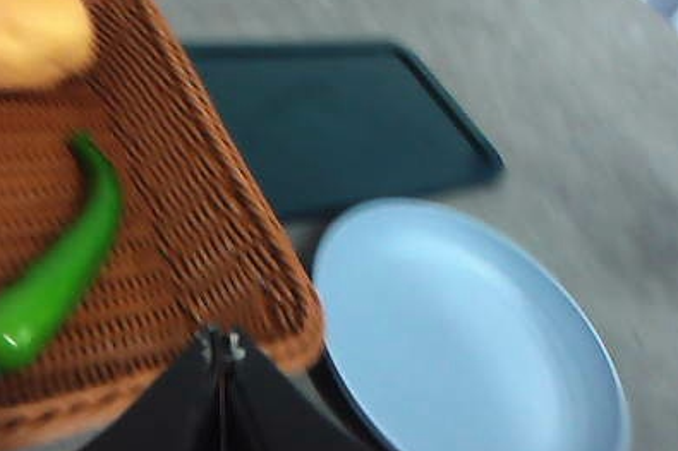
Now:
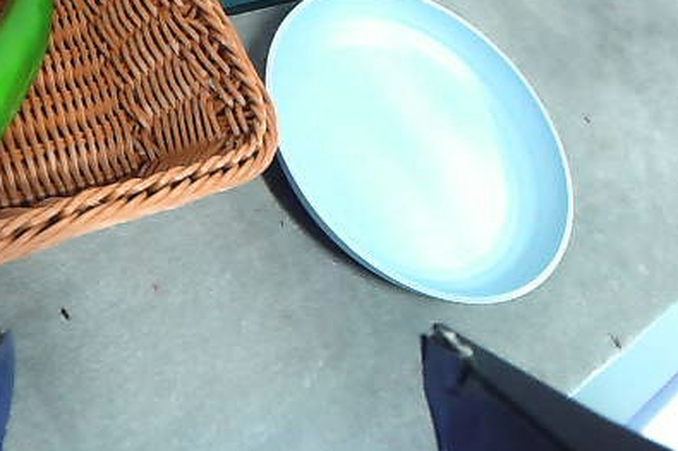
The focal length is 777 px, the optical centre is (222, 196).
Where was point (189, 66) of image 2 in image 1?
[242, 265]
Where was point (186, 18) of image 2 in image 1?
[241, 222]
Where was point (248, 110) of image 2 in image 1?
[295, 305]
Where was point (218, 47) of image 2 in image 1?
[270, 248]
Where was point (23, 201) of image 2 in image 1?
[79, 385]
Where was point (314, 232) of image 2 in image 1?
[362, 434]
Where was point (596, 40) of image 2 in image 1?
[639, 263]
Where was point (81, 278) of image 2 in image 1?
out of view
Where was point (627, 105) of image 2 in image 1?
out of view
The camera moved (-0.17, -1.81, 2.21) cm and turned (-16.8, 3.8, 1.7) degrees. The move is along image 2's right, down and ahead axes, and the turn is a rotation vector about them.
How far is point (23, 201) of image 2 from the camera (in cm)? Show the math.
In image 1: (79, 385)
Lens distortion: small
Corrected for the turn = (79, 385) rotated by (16.8, -3.8, -1.7) degrees = (32, 159)
Disparity in y = 159 - 201 = -42 px
Pixels from centre = 159 - 196 = -37 px
Depth = (focal length * move down - pixels from centre * move ahead) / disparity = (777 * (-1.81) - (-37) * 2.21) / (-42) = (-1406.37 - (-81.77)) / (-42) = -1324.6 / (-42) = 31.5 cm
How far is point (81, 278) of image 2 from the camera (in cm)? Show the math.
In image 1: out of view, so can't triangulate
Estimated depth: about 33.2 cm
